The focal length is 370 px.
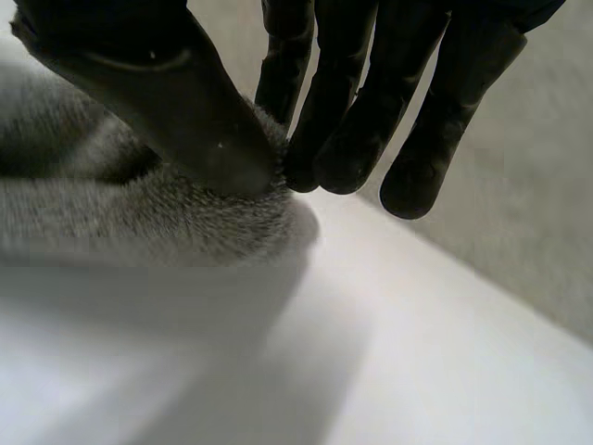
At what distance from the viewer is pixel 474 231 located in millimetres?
572

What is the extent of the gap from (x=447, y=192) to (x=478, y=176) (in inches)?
1.99

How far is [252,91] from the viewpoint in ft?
2.24

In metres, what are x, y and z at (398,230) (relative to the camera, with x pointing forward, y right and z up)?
(0.507, 0.146, -0.015)

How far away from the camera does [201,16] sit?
69.5 centimetres

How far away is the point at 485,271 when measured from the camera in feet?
1.87

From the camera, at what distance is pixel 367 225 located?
1.543 ft

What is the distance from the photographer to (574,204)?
0.51 meters

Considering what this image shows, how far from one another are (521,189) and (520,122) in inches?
3.78

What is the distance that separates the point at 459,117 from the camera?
0.377ft

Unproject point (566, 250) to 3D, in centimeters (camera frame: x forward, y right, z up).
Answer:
(52.4, 39.7, -4.5)

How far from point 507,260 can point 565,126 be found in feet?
0.67

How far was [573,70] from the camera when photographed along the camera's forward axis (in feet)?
1.57

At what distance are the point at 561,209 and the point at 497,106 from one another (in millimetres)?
175

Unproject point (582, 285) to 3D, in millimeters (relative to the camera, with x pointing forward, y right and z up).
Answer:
(525, 420, -95)

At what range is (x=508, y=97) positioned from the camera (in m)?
0.52

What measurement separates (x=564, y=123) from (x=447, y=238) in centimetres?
22.5

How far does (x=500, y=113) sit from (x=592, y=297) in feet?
0.97
